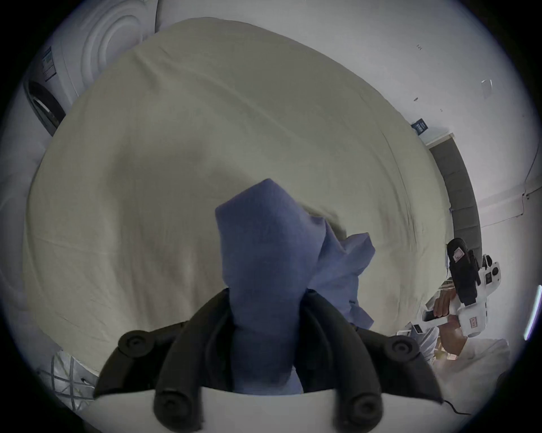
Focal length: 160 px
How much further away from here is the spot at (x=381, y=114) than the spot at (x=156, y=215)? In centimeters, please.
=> That's about 32.6 centimetres.
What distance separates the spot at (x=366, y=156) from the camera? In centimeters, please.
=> The depth is 29.9 centimetres.
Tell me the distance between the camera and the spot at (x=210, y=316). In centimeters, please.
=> 6.7 centimetres or so.
